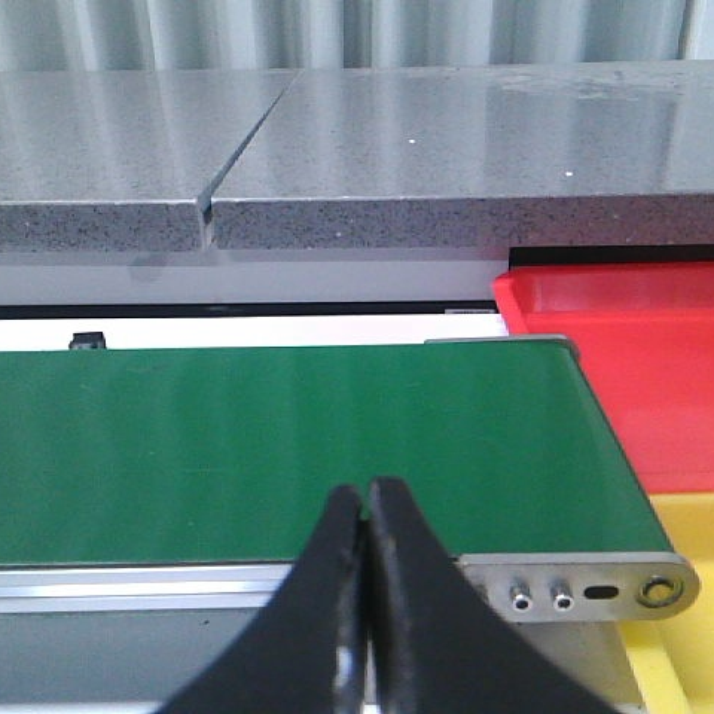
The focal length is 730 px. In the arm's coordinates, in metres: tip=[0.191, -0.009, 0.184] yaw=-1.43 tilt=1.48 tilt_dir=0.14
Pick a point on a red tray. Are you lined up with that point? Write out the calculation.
Red tray: at (710, 360)
Where the gripper would land if lowered vertically: below the picture
Gap right in the picture ≈ 0.228 m
Gap up in the picture ≈ 0.348 m
Picture right, in the arm's axes = (cos(yaw), sin(yaw)) = (cos(-1.43), sin(-1.43)) = (0.140, -0.990)
Picture up, in the arm's axes = (-sin(yaw), cos(yaw)) = (0.990, 0.140)
Move = gap right · picture right + gap up · picture up = 0.228 · (0.140, -0.990) + 0.348 · (0.990, 0.140) = (0.376, -0.177) m
Target = tip + move = (0.191, -0.009) + (0.376, -0.177) = (0.567, -0.186) m
Length of the move = √(0.376² + (-0.177)²) = 0.416 m
Lined up (within 0.02 m)? 0.416 ≥ 0.02, so no
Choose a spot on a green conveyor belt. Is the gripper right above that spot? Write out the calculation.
Green conveyor belt: at (104, 454)
Where the gripper would land if lowered vertically: below the picture
Gap right in the picture ≈ -0.111 m
Gap up in the picture ≈ 0.164 m
Picture right, in the arm's axes = (cos(yaw), sin(yaw)) = (cos(-1.43), sin(-1.43)) = (0.140, -0.990)
Picture up, in the arm's axes = (-sin(yaw), cos(yaw)) = (0.990, 0.140)
Move = gap right · picture right + gap up · picture up = -0.111 · (0.140, -0.990) + 0.164 · (0.990, 0.140) = (0.147, 0.133) m
Target = tip + move = (0.191, -0.009) + (0.147, 0.133) = (0.338, 0.124) m
Length of the move = √(0.147² + 0.133²) = 0.198 m
Lined up (within 0.02 m)? 0.198 ≥ 0.02, so no
